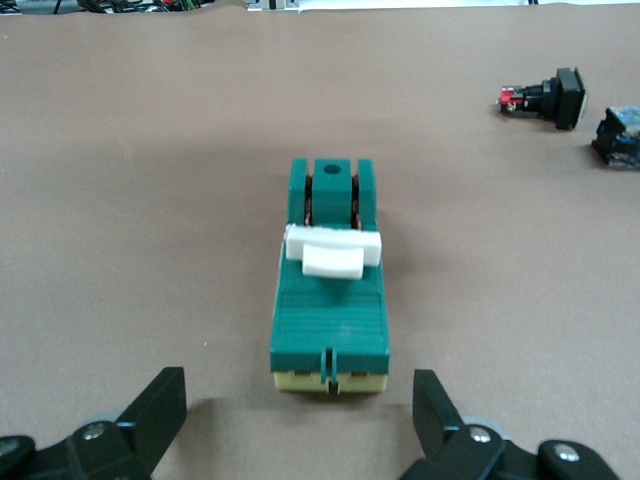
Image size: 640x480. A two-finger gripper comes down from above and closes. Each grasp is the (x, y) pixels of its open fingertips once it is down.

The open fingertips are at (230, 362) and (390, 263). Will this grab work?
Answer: Yes

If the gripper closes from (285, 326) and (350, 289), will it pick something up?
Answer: No

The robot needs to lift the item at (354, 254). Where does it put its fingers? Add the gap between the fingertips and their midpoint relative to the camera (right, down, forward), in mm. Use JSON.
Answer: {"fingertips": [[253, 320], [407, 320]], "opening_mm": 65, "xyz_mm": [3, 32, 163]}

